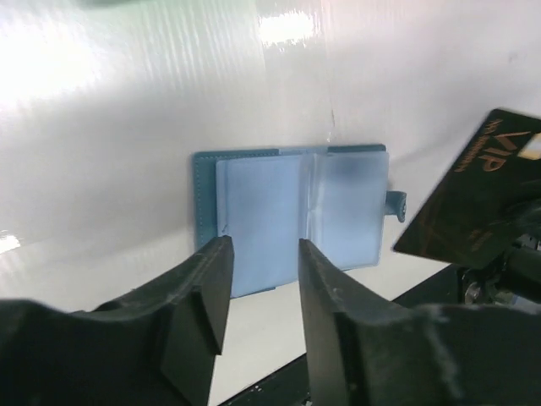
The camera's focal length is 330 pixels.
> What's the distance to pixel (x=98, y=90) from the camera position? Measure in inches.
6.5 in
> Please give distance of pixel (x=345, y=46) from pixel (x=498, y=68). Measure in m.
0.192 m
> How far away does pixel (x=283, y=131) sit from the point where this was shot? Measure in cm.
22.3 cm
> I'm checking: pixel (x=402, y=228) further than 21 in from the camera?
nope
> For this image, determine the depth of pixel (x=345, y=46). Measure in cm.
22.9 cm
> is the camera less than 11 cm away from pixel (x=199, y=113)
nope
